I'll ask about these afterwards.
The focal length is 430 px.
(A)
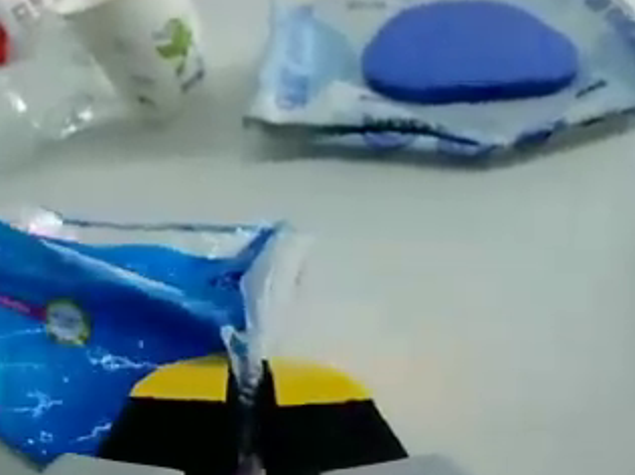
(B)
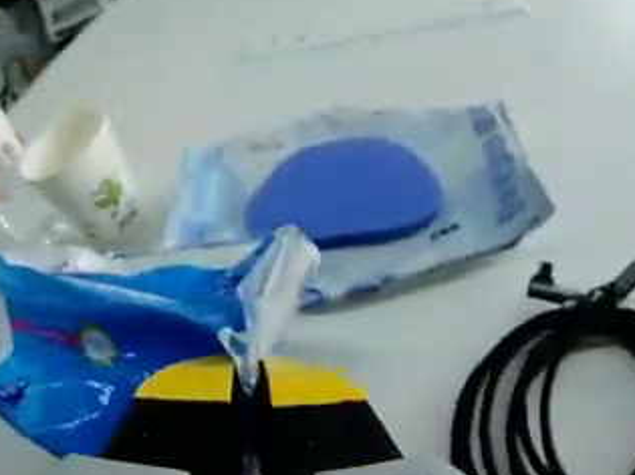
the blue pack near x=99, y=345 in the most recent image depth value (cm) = 13.9
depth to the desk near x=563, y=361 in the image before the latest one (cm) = 11.1
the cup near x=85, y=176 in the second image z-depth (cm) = 22.9
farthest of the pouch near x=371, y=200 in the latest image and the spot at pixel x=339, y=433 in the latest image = pouch near x=371, y=200 in the latest image
